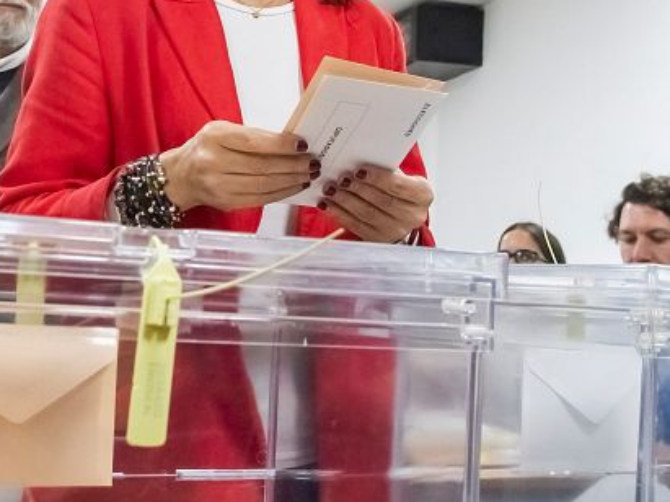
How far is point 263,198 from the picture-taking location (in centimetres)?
86

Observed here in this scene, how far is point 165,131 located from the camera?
102cm

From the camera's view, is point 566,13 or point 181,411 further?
point 566,13

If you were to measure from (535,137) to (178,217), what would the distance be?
4648 millimetres

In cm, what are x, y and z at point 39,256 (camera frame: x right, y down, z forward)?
(-16, 0, 60)

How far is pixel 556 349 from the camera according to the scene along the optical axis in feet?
2.87

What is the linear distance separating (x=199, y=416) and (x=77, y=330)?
113 millimetres

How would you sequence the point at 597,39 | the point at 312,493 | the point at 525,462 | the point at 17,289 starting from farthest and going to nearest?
the point at 597,39 > the point at 525,462 > the point at 312,493 > the point at 17,289

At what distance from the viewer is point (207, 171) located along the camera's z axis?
83 centimetres

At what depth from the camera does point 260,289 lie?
0.66 meters

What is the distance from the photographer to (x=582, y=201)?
4.93 meters

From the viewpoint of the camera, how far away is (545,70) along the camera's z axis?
5277mm

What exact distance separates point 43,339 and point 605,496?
0.52 m

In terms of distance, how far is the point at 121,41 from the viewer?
3.27ft

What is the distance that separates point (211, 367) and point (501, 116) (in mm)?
5154

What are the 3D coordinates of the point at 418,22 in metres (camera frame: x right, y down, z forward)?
(0.46, -1.27, 5.86)

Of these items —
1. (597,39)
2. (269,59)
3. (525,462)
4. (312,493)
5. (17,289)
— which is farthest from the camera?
(597,39)

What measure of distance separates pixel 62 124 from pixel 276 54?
24 centimetres

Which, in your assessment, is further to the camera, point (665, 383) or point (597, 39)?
point (597, 39)

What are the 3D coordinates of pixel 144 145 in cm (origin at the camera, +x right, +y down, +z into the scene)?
(-18, -10, 101)

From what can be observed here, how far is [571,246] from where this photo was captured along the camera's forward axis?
506 cm

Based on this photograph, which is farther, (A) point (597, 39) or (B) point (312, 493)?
(A) point (597, 39)

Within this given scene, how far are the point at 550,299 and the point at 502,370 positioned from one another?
3.9 inches
